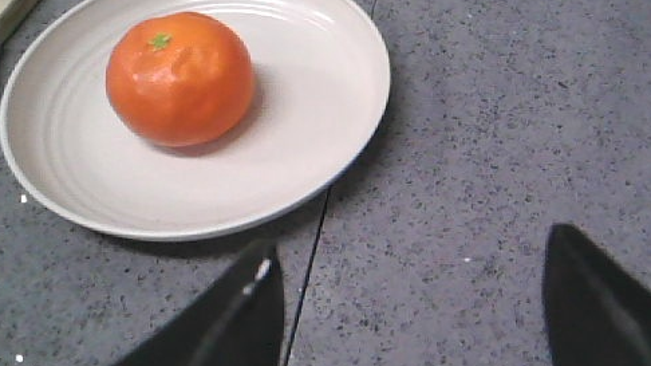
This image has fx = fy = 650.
To grab the orange near column 180, row 82, should the gripper head left or right in the camera's view? left
From the camera's view, is it false that the orange near column 180, row 82 is to the left of the gripper? no
